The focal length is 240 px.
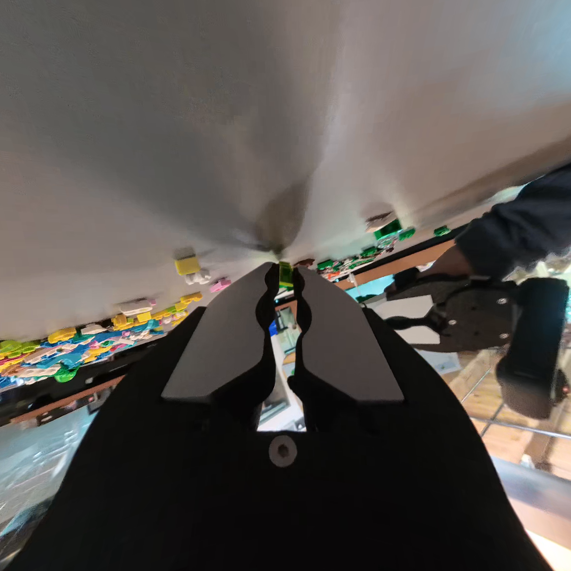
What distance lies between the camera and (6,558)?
2.439 metres

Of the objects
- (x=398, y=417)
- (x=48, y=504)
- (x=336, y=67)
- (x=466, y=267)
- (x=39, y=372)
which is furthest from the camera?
(x=48, y=504)

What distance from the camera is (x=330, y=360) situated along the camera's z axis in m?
0.073

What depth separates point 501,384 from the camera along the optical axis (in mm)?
163

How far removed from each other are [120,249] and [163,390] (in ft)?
0.133

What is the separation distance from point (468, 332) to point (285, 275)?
21.1 centimetres

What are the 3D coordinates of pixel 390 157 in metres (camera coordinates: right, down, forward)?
(0.031, -0.037, 0.070)

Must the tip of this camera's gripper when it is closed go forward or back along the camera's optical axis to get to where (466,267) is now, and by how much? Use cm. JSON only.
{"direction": "forward", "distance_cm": 8.3}

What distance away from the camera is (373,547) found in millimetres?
38

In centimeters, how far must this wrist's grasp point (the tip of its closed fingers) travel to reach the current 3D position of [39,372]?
20.1

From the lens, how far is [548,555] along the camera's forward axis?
1.775 meters

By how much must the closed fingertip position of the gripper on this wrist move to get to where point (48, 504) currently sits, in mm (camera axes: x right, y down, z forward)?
(-2612, 2422, 2491)

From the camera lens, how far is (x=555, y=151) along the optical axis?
0.441ft

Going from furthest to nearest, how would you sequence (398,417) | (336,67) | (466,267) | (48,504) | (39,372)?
1. (48,504)
2. (466,267)
3. (39,372)
4. (398,417)
5. (336,67)

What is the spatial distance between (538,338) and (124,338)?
1.039 feet

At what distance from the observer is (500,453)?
302.8 centimetres

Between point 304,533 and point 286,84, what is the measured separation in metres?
0.070

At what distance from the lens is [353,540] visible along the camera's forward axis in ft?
0.127

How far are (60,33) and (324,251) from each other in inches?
7.12

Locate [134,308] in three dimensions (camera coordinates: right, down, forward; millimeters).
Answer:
(-81, 12, 128)

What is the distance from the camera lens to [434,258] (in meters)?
0.532

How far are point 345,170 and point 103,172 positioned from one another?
0.186 feet

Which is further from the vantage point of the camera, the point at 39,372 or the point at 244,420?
the point at 39,372

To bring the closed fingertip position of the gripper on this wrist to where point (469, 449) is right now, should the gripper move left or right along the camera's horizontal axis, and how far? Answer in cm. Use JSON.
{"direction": "right", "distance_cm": 4.1}

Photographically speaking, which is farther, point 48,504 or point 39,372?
point 48,504

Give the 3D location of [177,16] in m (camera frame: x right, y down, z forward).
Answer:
(-0.011, -0.026, 0.023)
